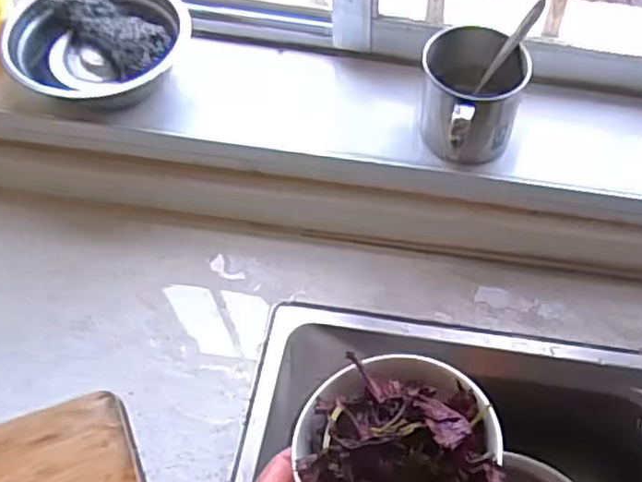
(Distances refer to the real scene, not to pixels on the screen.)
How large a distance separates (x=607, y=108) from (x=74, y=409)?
0.561 metres

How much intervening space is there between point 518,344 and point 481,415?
0.629 ft

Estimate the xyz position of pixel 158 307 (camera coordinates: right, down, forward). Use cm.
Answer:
(-13.5, 6.0, 59.0)

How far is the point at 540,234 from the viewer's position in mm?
631

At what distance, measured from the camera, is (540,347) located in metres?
0.552

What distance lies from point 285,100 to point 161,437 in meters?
0.316

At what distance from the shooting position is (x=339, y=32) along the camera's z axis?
2.002ft

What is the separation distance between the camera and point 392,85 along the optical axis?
0.633 m

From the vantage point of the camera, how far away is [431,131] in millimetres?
550

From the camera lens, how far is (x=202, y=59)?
2.073ft

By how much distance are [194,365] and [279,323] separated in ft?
0.256

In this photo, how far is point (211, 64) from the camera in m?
0.634

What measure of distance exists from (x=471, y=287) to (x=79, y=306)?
1.125 feet

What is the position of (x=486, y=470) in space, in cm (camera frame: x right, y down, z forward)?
(9.4, 12.9, 35.1)

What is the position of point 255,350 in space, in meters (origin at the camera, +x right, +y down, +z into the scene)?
(-0.052, 0.093, 0.561)

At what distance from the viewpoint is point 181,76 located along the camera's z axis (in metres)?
0.629

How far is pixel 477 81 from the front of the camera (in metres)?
0.548
